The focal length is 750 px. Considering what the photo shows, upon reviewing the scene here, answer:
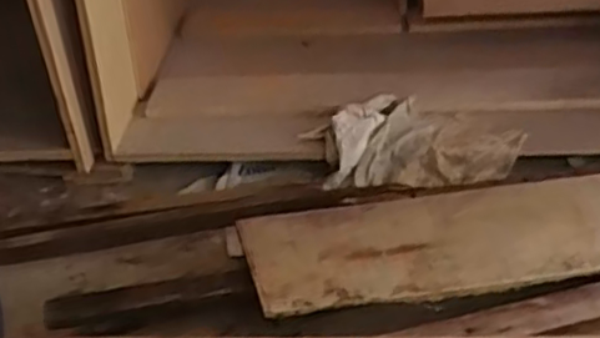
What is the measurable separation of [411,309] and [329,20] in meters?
0.709

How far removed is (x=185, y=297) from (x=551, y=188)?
0.467 m

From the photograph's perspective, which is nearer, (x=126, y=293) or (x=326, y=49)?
(x=126, y=293)

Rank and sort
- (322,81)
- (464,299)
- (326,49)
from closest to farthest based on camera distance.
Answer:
(464,299)
(322,81)
(326,49)

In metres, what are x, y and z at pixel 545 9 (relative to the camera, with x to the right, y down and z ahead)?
(0.452, -0.294, 1.389)

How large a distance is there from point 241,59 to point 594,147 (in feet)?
1.985

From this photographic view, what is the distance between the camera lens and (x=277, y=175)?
111.4 cm

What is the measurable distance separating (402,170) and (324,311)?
32.3cm

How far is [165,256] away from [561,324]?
50.4 centimetres

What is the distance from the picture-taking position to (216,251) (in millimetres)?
999

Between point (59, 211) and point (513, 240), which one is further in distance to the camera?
point (59, 211)

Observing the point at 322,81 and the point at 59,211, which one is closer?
the point at 59,211

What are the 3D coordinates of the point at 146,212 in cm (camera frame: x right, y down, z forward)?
(-20.9, 6.0, 102.9)

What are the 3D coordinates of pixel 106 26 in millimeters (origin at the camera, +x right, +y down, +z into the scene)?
(-295, -217, 1152)

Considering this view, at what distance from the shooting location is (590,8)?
138.9cm

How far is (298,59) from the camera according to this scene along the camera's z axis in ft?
4.492

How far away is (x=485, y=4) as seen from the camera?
1376mm

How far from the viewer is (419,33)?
1421 millimetres

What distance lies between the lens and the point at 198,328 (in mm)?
839

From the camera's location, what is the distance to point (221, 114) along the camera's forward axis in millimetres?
1162

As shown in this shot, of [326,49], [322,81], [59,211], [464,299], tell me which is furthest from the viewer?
[326,49]

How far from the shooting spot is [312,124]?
1138 millimetres

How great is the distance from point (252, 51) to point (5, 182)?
47.2cm
